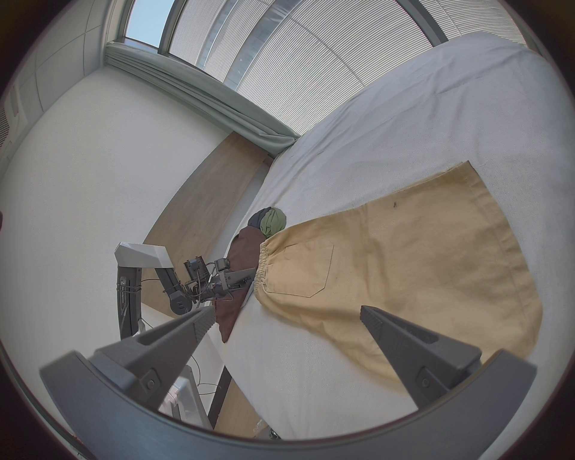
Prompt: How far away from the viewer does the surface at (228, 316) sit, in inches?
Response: Its depth is about 18.3in.

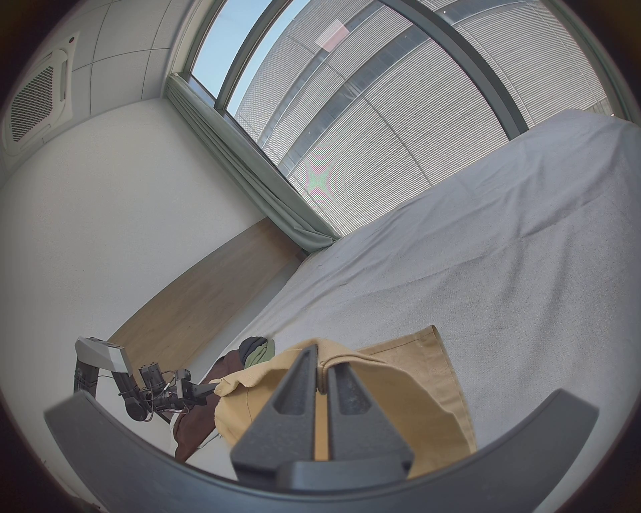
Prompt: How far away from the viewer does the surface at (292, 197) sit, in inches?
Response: Its depth is about 46.6in.

